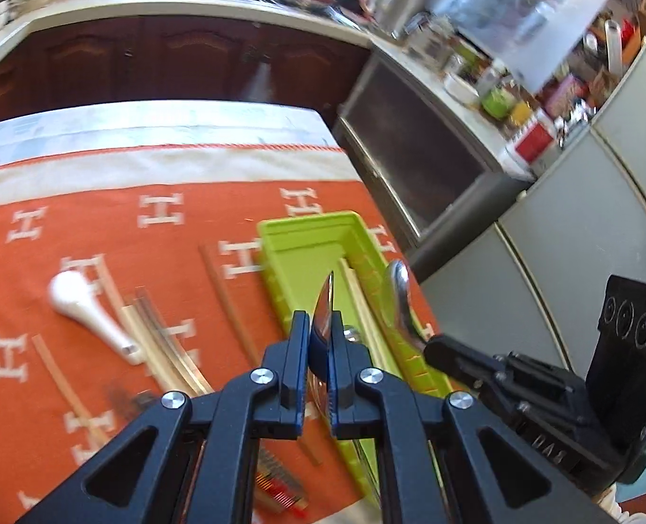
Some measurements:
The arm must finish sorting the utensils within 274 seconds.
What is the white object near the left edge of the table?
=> A white spoon
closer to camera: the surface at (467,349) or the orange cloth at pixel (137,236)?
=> surface at (467,349)
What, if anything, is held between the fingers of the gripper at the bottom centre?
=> It appears to be holding a shiny metal spoon.
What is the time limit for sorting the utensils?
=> 274 seconds
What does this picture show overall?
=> Robot grippers work over a kitchen table where utensils lie on a patterned cloth beside a plastic tray.
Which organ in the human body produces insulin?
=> The pancreas
